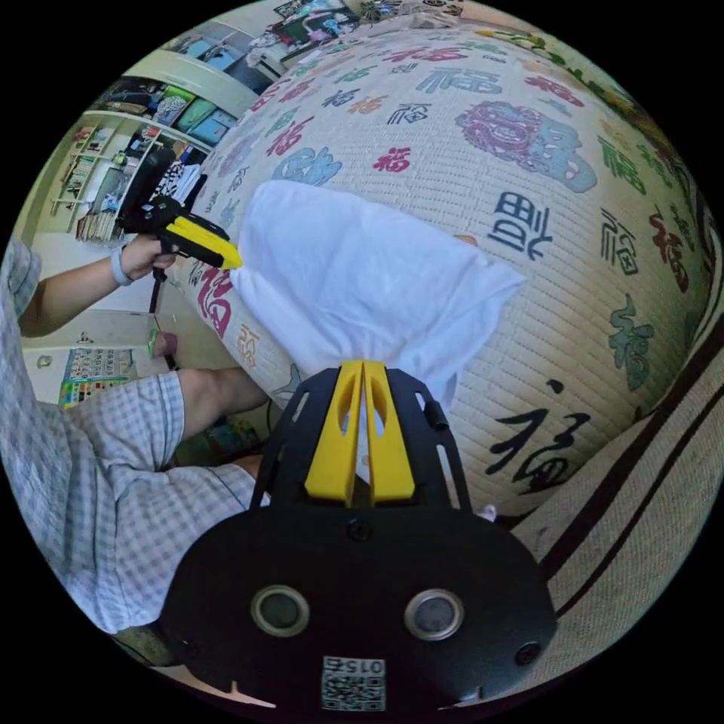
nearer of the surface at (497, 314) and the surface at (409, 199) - The surface at (497, 314)
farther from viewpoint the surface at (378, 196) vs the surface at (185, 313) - The surface at (185, 313)
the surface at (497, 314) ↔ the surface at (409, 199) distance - 15.2 centimeters
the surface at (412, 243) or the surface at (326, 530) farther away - The surface at (412, 243)
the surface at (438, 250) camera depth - 16.0 centimeters
